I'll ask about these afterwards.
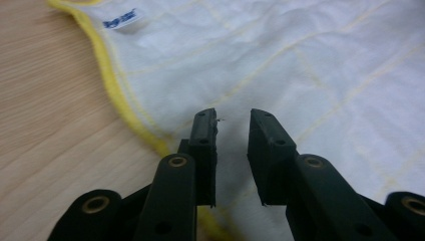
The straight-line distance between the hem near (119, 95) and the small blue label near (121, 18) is 3.0 inches.
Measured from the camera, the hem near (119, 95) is 4.3 inches away.
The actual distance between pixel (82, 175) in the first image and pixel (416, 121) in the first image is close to 7.4 inches.
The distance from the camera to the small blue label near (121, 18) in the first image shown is 6.0 inches.
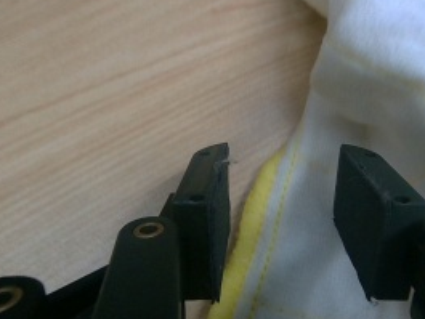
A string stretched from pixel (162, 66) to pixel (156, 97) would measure 0.6 inches.
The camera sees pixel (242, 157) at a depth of 4.9 inches.
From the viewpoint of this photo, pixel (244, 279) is 4.2 inches away.
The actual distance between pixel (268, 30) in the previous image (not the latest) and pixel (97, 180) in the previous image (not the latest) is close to 5.7 inches.
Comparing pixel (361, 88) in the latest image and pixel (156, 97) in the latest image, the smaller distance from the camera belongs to pixel (361, 88) in the latest image.
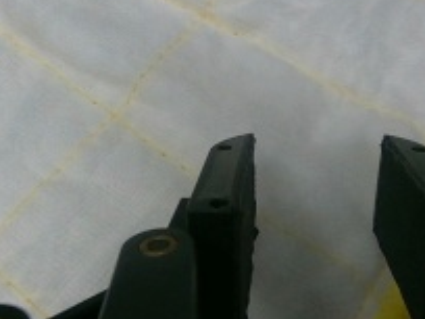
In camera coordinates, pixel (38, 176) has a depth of 4.9 inches.
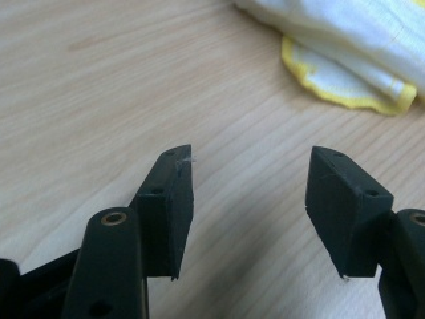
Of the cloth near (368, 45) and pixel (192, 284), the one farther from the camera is the cloth near (368, 45).
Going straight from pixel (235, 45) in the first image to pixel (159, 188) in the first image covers 4.4 inches.
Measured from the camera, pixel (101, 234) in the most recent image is 2.5 inches away.
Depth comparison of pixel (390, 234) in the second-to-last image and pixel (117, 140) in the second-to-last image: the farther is pixel (117, 140) in the second-to-last image.
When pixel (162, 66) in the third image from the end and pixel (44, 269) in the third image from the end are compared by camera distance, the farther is pixel (162, 66) in the third image from the end.
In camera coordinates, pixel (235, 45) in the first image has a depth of 5.6 inches.
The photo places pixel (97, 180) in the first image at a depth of 4.2 inches.
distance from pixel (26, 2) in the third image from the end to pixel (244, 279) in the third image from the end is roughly 6.1 inches
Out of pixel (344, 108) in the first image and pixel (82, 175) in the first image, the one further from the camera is pixel (344, 108) in the first image.
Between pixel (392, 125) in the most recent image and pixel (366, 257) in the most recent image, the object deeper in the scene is pixel (392, 125) in the most recent image.
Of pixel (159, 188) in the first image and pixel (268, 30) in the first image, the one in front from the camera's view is pixel (159, 188) in the first image.
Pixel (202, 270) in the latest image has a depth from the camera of 4.6 inches.
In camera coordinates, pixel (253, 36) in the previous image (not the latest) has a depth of 5.5 inches.
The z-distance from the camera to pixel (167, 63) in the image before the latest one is 5.4 inches.
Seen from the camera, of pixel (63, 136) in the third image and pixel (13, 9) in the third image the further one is pixel (13, 9) in the third image.
